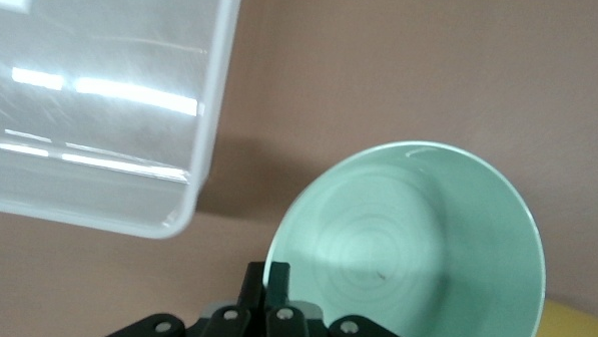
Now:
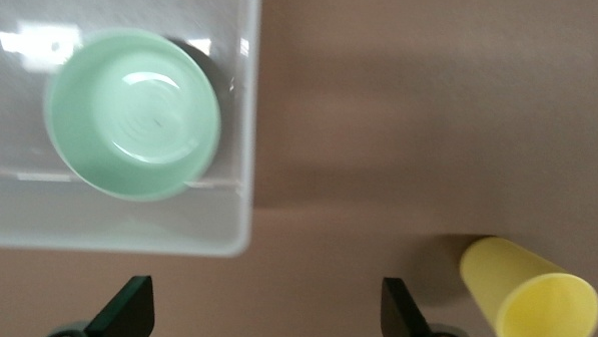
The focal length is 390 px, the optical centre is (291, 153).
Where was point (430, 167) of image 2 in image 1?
hidden
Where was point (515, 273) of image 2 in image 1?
[562, 330]
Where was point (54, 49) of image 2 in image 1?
out of view
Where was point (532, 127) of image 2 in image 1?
[567, 151]
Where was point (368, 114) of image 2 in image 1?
[371, 109]
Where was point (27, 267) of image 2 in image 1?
out of view
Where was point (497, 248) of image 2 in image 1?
hidden
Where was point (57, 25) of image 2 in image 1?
out of view
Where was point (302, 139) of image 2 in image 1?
[287, 129]
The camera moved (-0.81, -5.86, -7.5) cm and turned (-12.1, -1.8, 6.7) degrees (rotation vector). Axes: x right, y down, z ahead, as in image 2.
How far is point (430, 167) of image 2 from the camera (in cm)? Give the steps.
Same point in image 1: hidden, so can't triangulate
Depth ≈ 33.8 cm
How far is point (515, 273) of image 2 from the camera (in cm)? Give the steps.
Same point in image 1: (562, 330)
Lens distortion: small
With the camera's turn undone = (562, 330) rotated by (12.1, 1.8, -6.7) degrees = (577, 210)
Parallax in y = 210 − 273 = -63 px
Pixels from centre = 210 − 153 = 57 px
Depth = (focal length × move down − pixels from centre × move ahead) ÷ parallax = (390 × (-5.86) − 57 × (-7.5)) ÷ (-63) = (-2285.4 − (-427.5)) ÷ (-63) = -1857.9 ÷ (-63) = 29.5 cm
